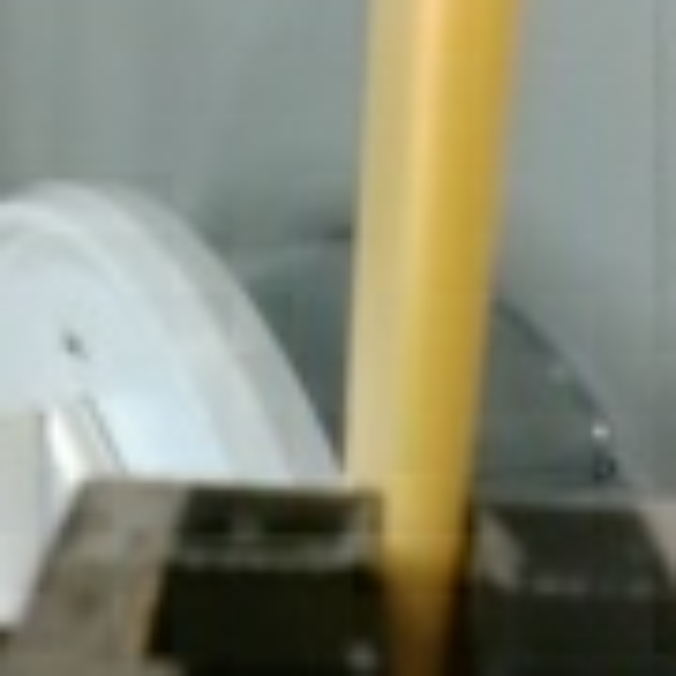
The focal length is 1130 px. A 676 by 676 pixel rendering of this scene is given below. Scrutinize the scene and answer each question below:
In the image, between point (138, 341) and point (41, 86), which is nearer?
point (138, 341)

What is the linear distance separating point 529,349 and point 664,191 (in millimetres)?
48

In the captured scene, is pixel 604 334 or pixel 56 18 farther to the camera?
pixel 56 18

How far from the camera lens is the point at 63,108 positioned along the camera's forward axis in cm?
48.3

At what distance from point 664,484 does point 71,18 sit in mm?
337

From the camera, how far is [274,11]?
34.7 centimetres

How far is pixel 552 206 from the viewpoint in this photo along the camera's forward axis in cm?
25.8

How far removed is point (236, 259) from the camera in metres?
0.319

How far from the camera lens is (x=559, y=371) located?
25.4 cm

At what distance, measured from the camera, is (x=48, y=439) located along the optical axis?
26.0 cm

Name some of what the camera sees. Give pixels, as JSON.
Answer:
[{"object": "thin yellow slab", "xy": [424, 311]}]

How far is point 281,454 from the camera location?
18.6 centimetres

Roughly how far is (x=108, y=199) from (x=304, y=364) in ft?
0.263

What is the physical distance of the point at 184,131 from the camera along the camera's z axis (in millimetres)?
397

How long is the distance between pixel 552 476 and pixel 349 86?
0.431 ft

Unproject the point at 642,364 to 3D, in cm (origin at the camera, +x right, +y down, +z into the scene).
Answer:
(6.4, 0.6, 23.8)

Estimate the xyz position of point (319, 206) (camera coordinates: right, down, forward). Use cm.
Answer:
(-0.5, -3.8, 33.1)

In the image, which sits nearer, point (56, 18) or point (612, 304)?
point (612, 304)
